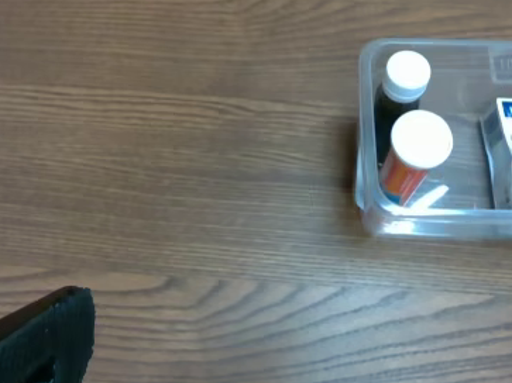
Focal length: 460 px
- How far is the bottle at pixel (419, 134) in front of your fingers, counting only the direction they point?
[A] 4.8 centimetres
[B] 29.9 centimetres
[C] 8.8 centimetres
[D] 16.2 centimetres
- [D]
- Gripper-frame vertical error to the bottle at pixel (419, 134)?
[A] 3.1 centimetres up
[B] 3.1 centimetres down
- [B]
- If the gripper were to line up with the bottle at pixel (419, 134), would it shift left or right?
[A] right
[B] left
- [A]
